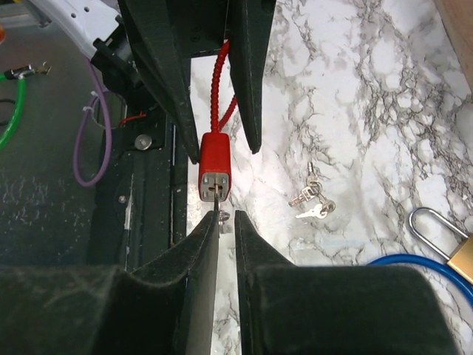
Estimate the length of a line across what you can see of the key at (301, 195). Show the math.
Actual size ~ 4.0 cm
Endpoints: (289, 202), (313, 190)
Size in the image = sqrt((313 - 289)**2 + (202 - 190)**2) = 27 px
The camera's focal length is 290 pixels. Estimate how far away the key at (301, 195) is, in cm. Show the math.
Distance = focal length * actual size / size in the image = 290 * 4.0 / 27 = 43.0 cm
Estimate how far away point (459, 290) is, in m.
0.361
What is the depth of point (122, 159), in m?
0.484
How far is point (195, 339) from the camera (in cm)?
7.0
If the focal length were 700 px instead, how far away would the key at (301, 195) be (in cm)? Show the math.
Distance = focal length * actual size / size in the image = 700 * 4.0 / 27 = 103.7 cm
